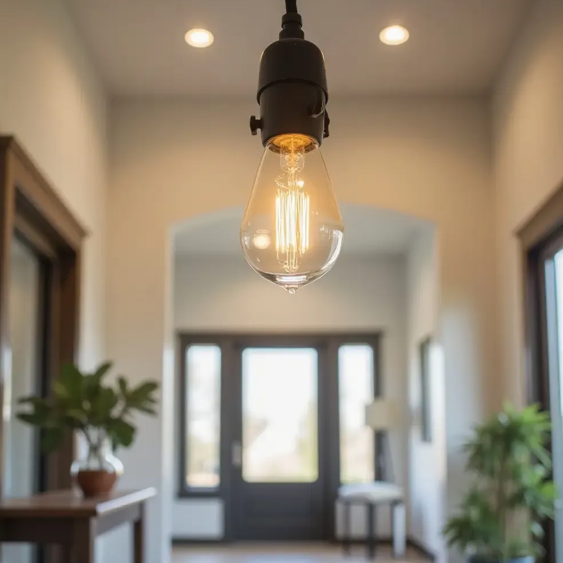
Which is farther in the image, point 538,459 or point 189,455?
point 189,455

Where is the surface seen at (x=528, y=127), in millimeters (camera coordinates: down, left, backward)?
(-841, -1353, -4714)

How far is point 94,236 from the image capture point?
17.3 feet

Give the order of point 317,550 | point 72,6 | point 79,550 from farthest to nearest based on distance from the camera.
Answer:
1. point 317,550
2. point 72,6
3. point 79,550

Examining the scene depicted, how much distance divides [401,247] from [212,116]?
11.4 ft

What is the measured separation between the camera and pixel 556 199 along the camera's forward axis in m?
4.17

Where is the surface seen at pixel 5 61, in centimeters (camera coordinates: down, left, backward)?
(-88, 110, -345)

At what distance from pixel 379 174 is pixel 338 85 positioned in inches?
24.8

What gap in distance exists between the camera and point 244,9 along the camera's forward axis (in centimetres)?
453

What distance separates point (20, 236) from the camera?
4.20 m

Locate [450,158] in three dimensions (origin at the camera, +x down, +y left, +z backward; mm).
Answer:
(-804, -1105, -5648)

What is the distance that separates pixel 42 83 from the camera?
159 inches

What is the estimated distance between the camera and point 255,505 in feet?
29.1

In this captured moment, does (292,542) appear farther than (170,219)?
Yes

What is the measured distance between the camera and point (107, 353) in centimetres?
552

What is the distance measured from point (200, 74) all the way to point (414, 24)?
4.54 feet

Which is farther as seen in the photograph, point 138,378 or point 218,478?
point 218,478

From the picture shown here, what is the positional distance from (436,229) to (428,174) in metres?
0.36

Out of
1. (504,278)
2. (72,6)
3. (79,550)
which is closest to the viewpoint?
(79,550)

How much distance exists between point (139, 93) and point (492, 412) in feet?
10.0

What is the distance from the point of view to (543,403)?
487cm

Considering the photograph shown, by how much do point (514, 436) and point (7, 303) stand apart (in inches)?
106

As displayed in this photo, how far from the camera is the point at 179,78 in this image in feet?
17.7
